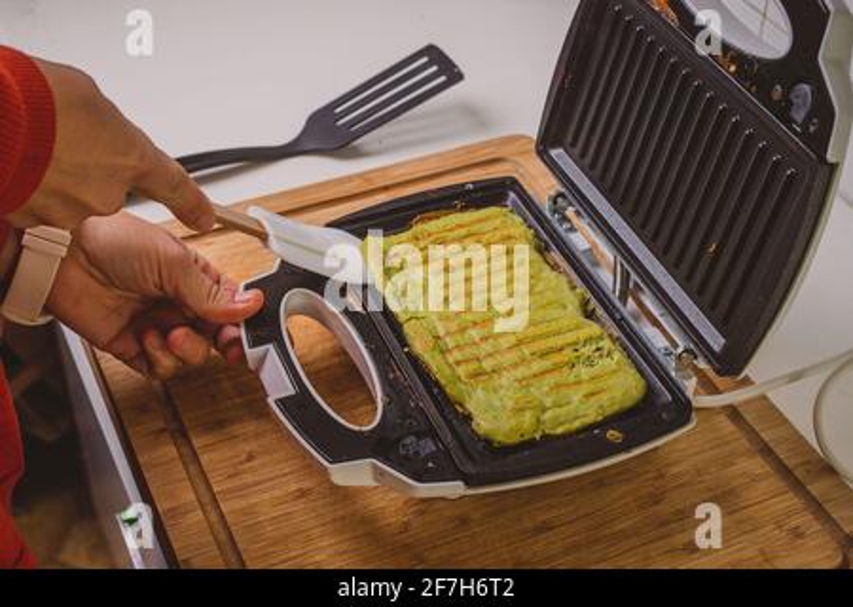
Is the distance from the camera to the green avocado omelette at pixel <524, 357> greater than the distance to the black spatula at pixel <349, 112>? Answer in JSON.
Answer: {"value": false}
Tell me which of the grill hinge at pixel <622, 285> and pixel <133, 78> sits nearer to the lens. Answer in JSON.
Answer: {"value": "grill hinge at pixel <622, 285>"}
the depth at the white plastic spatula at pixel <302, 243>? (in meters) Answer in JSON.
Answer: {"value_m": 1.060}
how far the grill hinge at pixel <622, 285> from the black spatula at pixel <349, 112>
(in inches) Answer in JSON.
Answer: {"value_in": 12.3}
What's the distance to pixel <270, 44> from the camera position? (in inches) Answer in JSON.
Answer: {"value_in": 55.3}
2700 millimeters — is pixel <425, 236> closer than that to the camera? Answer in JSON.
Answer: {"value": true}
